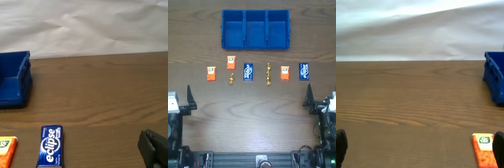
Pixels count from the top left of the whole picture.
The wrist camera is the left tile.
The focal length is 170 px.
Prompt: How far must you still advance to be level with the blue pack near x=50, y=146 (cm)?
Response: 10.7 cm

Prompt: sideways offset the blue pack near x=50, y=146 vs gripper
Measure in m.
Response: left 0.023 m

